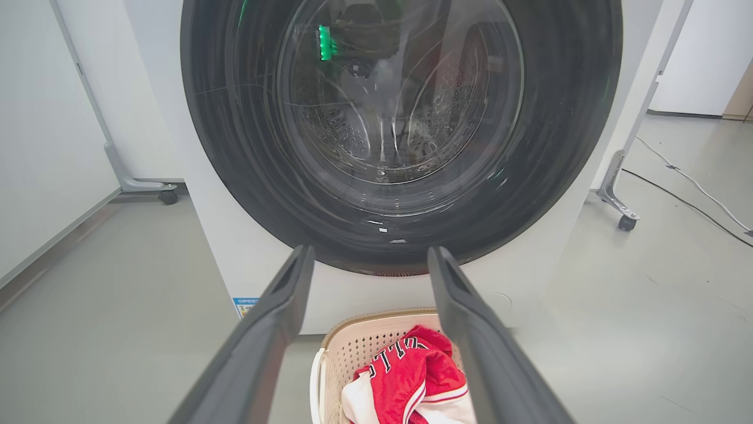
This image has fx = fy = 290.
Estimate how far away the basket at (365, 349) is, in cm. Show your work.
True span ≈ 20.4 cm
Edge pixels: (310, 405), (407, 309)
Apparent span = sqrt((407 - 310)^2 + (405 - 309)^2) = 136 px
Distance from the camera = focal length * true span / apparent span = 290 * 20.4 / 136 = 43.5 cm
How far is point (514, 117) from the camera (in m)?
0.363
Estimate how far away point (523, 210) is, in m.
0.375
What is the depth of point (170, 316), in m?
0.634
